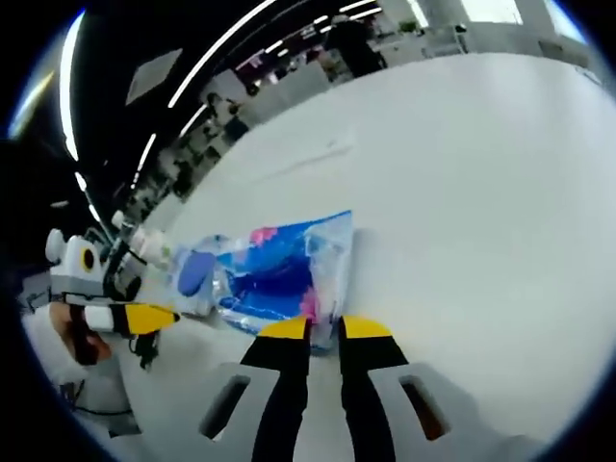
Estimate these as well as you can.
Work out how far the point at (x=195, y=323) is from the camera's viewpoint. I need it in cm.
19.5 cm
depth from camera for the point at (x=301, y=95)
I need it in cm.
84.2 cm
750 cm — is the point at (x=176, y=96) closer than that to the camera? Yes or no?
yes
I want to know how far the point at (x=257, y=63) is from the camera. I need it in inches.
98.6 in
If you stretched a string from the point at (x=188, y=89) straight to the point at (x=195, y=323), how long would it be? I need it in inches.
197.9 in
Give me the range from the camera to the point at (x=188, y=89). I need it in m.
3.017 m
